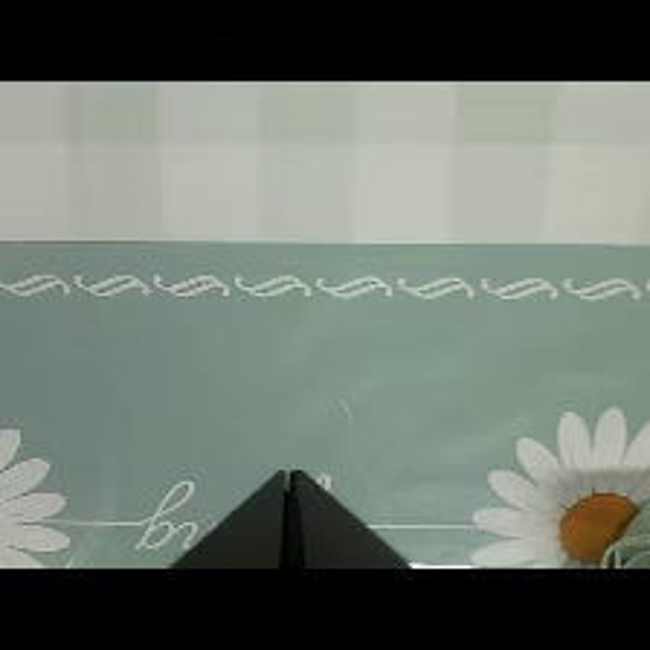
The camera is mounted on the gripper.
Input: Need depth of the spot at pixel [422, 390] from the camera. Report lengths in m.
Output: 0.32 m
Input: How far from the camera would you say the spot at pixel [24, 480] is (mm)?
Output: 331 mm
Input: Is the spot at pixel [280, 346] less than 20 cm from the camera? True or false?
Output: false
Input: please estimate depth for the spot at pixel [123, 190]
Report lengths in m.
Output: 0.29 m
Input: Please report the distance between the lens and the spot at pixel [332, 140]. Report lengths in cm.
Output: 28 cm
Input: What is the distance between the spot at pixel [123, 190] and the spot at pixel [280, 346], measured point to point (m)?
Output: 0.10 m
